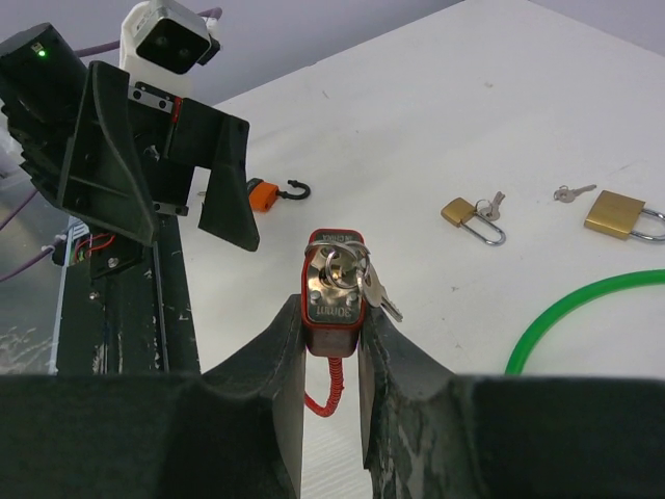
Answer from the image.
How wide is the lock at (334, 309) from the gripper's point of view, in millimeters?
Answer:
around 17 mm
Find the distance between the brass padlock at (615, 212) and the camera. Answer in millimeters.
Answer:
around 395 mm
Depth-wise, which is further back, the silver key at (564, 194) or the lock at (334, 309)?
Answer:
the silver key
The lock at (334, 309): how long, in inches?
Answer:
around 1.6 in
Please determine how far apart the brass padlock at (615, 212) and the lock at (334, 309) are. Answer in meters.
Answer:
around 0.393 m
